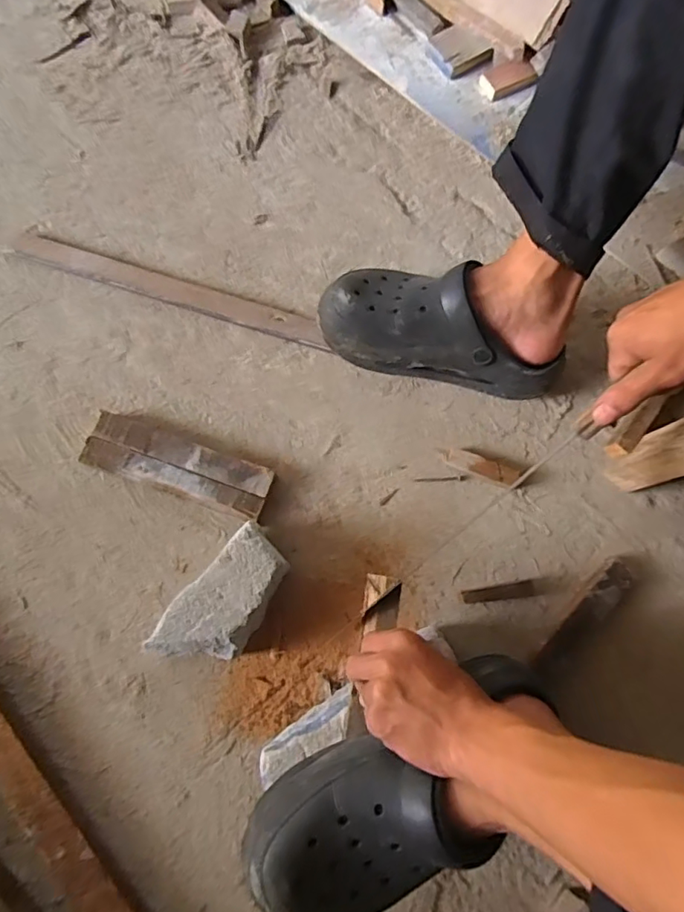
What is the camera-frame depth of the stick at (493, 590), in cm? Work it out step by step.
Edges: (461, 598), (535, 588)
Real size across the line of sight ≈ 7.9 cm
Size in pixels = √((535 - 461)² + (598 - 588)²) = 75 px
Focal length ≈ 540 px
Depth = focal length × real size / size in pixels = 540 × 7.9 / 75 = 56.9 cm
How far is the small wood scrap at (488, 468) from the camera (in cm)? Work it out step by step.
Edges: (441, 453), (519, 478)
Real size across the line of sight ≈ 9.2 cm
Size in pixels = √((519 - 441)² + (478 - 453)²) = 82 px
Depth = focal length × real size / size in pixels = 540 × 9.2 / 82 = 60.6 cm
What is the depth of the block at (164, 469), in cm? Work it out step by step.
Edges: (90, 434), (269, 494)
Real size across the line of sight ≈ 20.8 cm
Size in pixels = √((269 - 90)² + (494 - 434)²) = 189 px
Depth = focal length × real size / size in pixels = 540 × 20.8 / 189 = 59.4 cm
